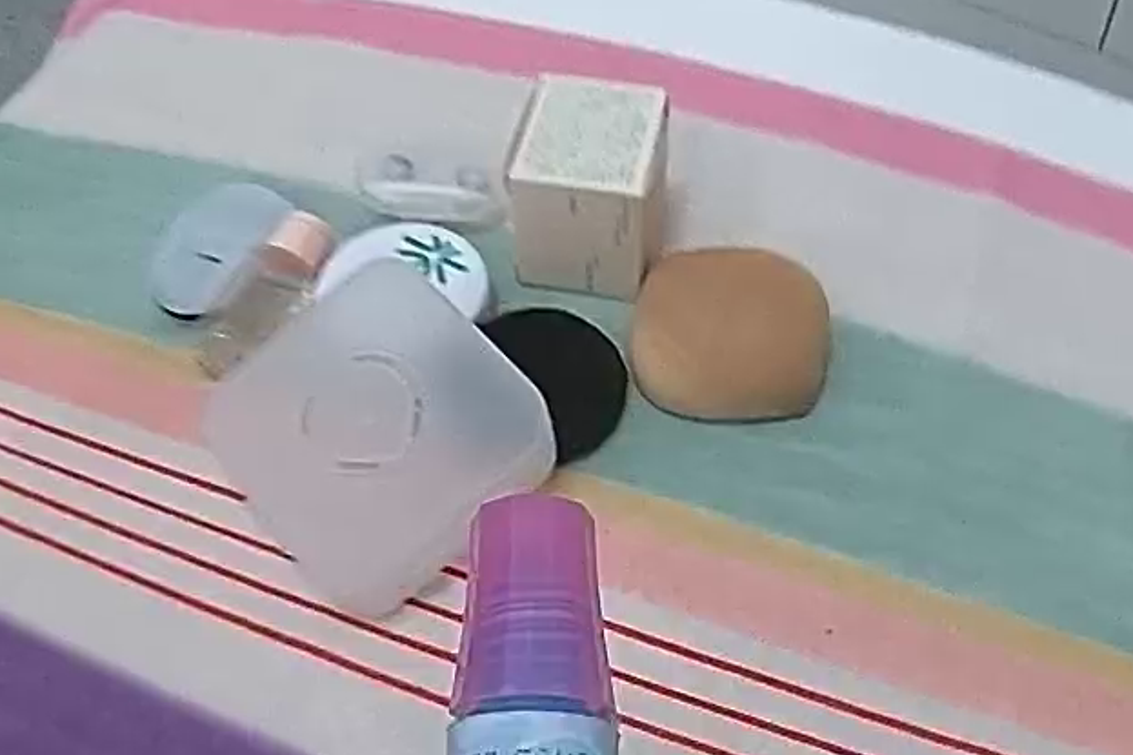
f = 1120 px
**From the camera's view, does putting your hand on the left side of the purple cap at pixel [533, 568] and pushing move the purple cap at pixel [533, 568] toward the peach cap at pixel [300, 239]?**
no

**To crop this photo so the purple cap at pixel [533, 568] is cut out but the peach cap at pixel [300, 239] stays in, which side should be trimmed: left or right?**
right

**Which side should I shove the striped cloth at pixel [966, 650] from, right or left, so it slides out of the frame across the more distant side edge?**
right

